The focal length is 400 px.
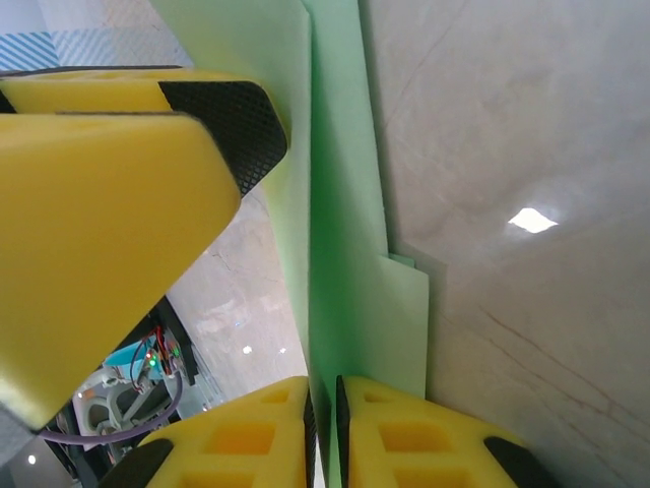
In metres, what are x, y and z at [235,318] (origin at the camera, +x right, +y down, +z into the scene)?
(-0.040, 0.034, 0.186)

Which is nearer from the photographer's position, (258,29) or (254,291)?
(258,29)

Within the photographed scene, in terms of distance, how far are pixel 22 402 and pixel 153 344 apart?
44.4 centimetres

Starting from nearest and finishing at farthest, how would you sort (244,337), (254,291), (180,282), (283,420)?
(283,420)
(254,291)
(244,337)
(180,282)

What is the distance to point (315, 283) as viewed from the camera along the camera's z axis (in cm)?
8.9

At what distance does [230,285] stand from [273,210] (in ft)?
0.270

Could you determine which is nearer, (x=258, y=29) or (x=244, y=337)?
(x=258, y=29)

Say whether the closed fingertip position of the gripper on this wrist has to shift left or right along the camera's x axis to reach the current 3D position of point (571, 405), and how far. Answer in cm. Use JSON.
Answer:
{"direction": "right", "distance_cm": 3.2}

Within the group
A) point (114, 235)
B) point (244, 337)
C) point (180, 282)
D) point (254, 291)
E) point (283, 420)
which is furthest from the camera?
point (180, 282)

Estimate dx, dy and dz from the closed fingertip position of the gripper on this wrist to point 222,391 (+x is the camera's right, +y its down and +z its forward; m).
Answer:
(-0.073, 0.073, 0.200)

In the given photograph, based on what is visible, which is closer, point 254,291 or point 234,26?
point 234,26

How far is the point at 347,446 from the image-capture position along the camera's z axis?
7.0cm

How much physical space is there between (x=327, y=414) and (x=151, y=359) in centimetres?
41.9

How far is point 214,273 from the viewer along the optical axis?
7.43 inches

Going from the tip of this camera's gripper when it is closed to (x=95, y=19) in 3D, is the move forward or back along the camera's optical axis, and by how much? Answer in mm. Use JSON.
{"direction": "forward", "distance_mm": 127}

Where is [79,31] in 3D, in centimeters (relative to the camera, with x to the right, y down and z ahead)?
(-16.9, -15.1, 27.8)

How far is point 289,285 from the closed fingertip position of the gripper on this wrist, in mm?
29

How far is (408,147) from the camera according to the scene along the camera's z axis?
0.061m

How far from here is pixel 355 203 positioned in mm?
72

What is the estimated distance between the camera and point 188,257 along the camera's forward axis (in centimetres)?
5.4

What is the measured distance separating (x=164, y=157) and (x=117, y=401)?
2502mm

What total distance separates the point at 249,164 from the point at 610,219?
0.062 metres

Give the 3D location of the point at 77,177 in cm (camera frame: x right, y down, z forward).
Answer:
(-2.7, -0.8, 4.4)

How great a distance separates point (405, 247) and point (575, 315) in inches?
1.11

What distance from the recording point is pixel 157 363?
449 mm

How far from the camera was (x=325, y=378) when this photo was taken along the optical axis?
0.094 meters

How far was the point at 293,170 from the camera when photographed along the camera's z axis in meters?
0.083
